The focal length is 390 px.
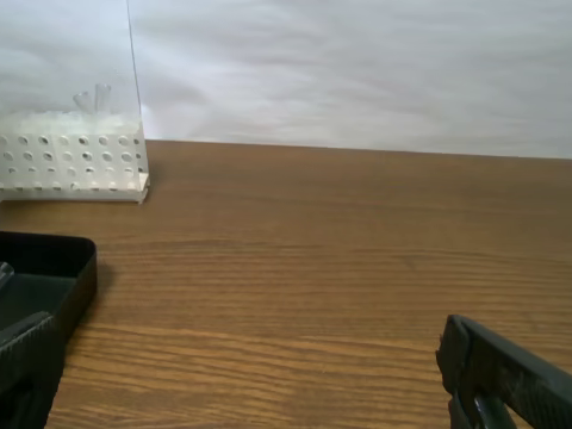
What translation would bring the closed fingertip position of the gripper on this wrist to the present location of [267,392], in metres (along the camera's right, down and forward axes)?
(-0.004, 0.091, 0.167)

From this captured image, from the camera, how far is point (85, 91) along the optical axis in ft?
1.89

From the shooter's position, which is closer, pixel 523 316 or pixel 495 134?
pixel 523 316

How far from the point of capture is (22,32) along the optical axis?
1.727 ft

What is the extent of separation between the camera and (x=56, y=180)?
442 millimetres

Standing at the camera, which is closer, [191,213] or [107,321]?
[107,321]

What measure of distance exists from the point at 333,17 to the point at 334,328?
41.5 cm

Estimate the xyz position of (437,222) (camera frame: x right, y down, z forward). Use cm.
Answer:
(17.5, 0.9, 47.1)

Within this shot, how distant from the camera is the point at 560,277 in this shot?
402 millimetres

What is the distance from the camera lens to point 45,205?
1.443 ft

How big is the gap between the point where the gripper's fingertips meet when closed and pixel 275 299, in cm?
24.6

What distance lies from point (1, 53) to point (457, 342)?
0.69m

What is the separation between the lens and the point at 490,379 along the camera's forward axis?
0.08 m

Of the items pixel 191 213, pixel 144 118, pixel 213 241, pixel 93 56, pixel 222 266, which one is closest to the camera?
pixel 222 266

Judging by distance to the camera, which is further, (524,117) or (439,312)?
(524,117)

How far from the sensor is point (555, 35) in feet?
1.81

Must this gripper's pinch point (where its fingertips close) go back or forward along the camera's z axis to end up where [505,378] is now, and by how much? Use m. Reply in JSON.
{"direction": "back", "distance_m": 0.021}

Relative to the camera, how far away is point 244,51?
55.4 centimetres

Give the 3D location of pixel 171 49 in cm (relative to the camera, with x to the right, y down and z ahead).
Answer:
(-16.6, -23.8, 55.0)

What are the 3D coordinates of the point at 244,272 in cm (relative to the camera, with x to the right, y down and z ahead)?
(-4.0, 5.5, 36.8)

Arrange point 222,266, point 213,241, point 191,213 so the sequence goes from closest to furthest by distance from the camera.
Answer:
point 222,266, point 213,241, point 191,213

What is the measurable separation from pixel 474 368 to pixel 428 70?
1.848ft

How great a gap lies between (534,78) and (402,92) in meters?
0.18

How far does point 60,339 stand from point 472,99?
2.079ft

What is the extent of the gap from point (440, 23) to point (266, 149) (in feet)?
0.95

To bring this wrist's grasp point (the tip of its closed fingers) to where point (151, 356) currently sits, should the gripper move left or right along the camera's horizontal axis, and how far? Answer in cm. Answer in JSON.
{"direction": "left", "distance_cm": 9.0}

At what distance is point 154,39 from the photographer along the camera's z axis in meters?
0.54
